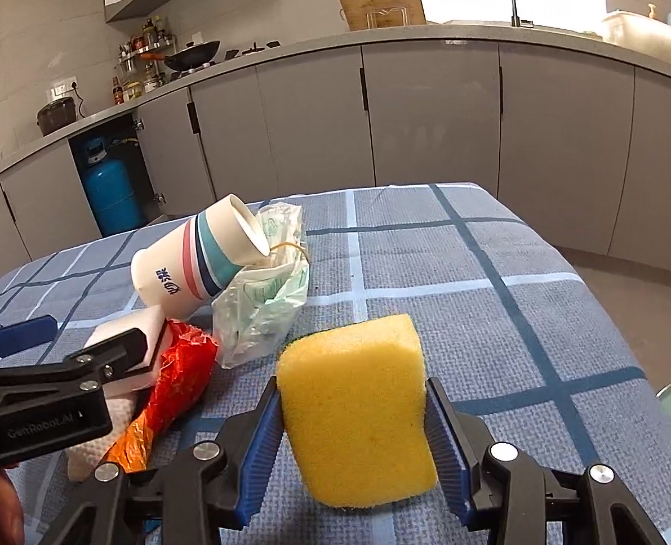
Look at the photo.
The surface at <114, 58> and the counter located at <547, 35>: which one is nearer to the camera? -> the counter located at <547, 35>
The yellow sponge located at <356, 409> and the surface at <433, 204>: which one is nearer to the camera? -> the yellow sponge located at <356, 409>
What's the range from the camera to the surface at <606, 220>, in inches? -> Somewhere near 35 in.
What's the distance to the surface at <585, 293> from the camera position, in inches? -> That's 9 in.
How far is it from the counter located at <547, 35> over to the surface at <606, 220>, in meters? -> Roughly 0.61 m.
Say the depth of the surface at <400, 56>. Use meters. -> That's 0.92 m.
